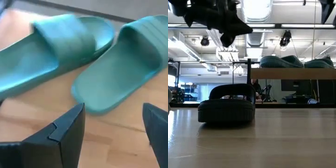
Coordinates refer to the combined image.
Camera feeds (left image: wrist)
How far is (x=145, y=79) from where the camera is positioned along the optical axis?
0.863ft

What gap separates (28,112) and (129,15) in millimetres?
1573

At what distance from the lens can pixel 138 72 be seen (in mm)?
274

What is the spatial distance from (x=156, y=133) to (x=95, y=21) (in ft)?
0.904

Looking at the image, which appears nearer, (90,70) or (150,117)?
(150,117)

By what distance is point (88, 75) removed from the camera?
27.4cm

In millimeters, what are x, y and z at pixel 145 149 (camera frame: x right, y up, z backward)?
(145, -155, -343)

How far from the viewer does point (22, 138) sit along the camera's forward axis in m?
0.388

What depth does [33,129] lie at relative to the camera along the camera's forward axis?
1.293ft

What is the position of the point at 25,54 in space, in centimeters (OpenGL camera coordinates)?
(-10.2, 5.2, -28.5)

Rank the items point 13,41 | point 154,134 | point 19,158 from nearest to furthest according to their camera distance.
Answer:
point 19,158, point 154,134, point 13,41

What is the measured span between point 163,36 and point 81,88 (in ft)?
0.576

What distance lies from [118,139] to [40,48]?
26.5cm

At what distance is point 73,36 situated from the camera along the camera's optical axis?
0.266 metres

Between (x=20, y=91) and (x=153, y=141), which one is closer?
(x=153, y=141)

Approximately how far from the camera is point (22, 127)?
399mm

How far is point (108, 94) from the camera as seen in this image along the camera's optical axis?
0.256m
